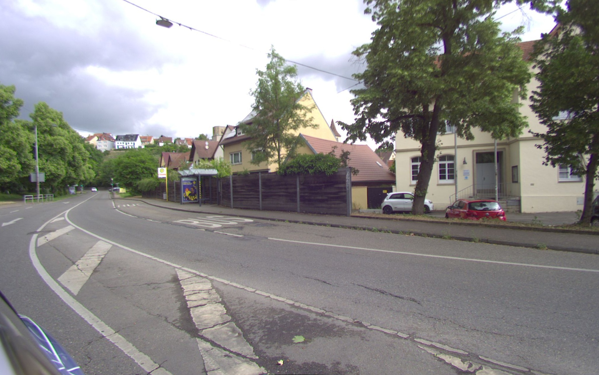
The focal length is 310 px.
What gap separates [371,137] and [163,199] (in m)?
28.2

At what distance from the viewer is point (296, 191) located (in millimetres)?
15427

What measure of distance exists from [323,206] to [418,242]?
645 centimetres

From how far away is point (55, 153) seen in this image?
1935 inches

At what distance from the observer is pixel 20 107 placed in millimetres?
35442

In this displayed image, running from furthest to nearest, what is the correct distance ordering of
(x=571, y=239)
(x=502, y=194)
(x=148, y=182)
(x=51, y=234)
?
(x=148, y=182), (x=502, y=194), (x=51, y=234), (x=571, y=239)

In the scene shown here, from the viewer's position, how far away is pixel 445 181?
23710mm

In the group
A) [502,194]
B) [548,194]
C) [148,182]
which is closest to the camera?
[548,194]

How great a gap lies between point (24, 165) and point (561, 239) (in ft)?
154

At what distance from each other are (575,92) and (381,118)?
977 cm

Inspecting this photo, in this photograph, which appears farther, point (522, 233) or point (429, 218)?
point (429, 218)

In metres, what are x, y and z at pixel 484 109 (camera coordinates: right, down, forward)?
(8.11, -3.17, 13.28)

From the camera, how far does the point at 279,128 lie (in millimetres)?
17186

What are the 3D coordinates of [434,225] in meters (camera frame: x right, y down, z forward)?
(4.61, 1.24, 10.29)

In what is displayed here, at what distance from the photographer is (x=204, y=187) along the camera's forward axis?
1024 inches

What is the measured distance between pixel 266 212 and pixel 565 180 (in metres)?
18.3

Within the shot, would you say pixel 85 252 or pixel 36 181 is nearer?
pixel 85 252

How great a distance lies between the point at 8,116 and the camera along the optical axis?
116ft

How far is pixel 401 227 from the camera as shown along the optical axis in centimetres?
997

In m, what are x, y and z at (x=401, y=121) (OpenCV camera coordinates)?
(5.23, -3.11, 15.32)

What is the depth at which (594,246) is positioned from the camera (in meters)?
6.55

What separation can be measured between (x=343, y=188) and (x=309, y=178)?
2108 millimetres
